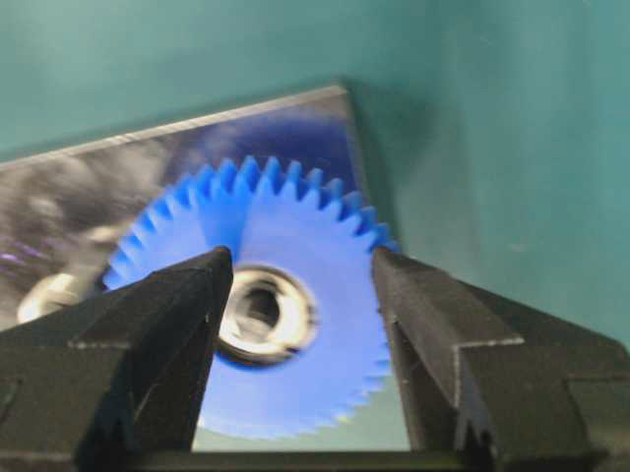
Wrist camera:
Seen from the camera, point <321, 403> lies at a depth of 18.4 centimeters.
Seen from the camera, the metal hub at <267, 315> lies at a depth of 17.0 centimeters.
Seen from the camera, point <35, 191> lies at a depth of 22.0 centimeters.
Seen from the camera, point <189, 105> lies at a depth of 22.9 centimeters.
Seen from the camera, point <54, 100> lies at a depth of 22.9 centimeters.
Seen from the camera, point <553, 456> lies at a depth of 7.9 centimeters.
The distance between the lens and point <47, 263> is 22.9 centimeters.
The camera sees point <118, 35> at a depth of 21.9 centimeters.
